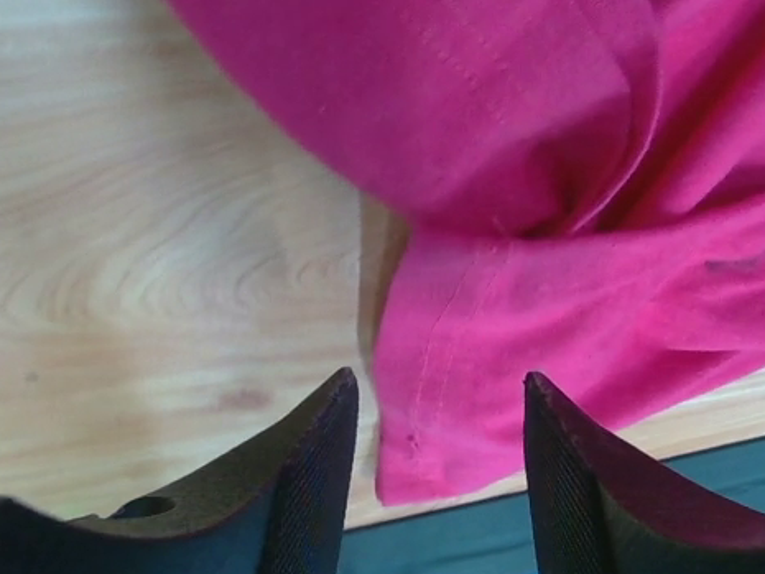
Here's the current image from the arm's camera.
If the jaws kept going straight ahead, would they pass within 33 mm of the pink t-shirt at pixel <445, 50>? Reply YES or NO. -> NO
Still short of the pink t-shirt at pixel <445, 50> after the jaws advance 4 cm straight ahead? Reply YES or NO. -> NO
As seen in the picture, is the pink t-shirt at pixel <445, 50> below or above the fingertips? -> above
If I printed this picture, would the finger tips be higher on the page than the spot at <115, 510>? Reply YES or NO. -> YES
